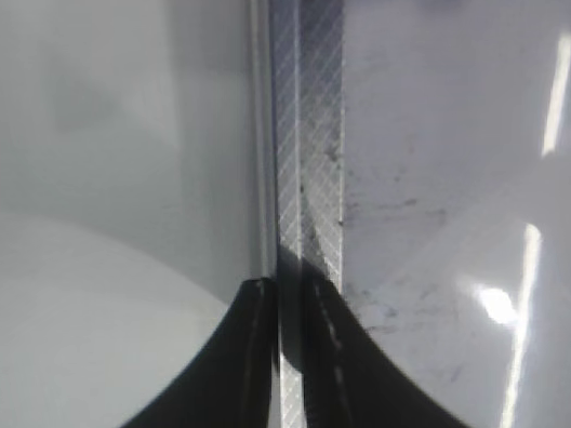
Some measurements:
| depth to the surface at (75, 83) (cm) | 9.3 |
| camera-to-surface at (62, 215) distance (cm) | 10.1 |
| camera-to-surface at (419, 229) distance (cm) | 11.9 |
